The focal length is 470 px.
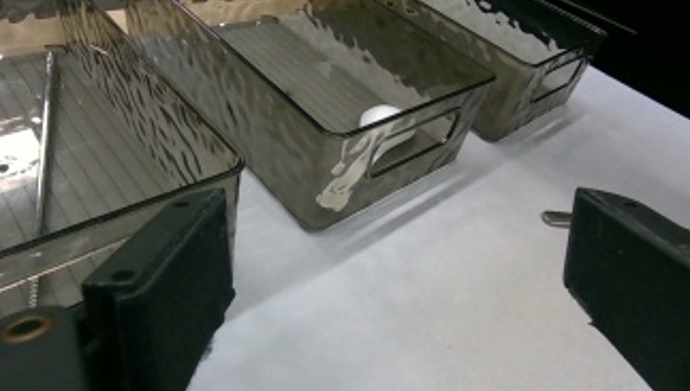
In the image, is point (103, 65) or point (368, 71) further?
point (368, 71)

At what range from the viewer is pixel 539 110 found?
42.1 centimetres

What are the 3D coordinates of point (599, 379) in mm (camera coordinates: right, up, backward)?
(138, -100, -247)

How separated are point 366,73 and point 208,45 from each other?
0.159 metres

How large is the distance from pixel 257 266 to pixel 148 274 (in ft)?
0.639

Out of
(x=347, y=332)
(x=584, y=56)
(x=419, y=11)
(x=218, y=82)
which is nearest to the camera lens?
(x=347, y=332)

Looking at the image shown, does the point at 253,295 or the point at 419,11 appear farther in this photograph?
the point at 419,11

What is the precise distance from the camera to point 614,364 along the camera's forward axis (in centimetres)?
25.6

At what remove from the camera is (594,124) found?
0.451 meters

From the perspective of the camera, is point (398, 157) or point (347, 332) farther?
point (398, 157)

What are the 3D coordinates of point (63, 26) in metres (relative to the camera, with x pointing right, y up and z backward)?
(-0.213, 0.128, -0.353)

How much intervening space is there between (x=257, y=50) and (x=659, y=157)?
394 millimetres

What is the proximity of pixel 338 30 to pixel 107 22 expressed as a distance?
0.202 m

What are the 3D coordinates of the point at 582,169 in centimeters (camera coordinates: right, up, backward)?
(20.4, 2.2, -38.9)

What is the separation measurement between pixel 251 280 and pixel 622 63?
2.279 feet

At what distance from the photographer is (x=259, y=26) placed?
458mm

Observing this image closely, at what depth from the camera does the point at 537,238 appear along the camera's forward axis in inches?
12.52

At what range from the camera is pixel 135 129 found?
305mm

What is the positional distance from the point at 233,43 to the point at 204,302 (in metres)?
0.384

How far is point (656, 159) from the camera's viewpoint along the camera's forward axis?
42.7 cm

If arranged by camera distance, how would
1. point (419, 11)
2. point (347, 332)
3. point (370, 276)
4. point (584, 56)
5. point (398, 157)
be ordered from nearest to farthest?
1. point (347, 332)
2. point (370, 276)
3. point (398, 157)
4. point (419, 11)
5. point (584, 56)

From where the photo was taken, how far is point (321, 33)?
17.09 inches

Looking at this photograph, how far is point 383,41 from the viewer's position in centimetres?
37.9
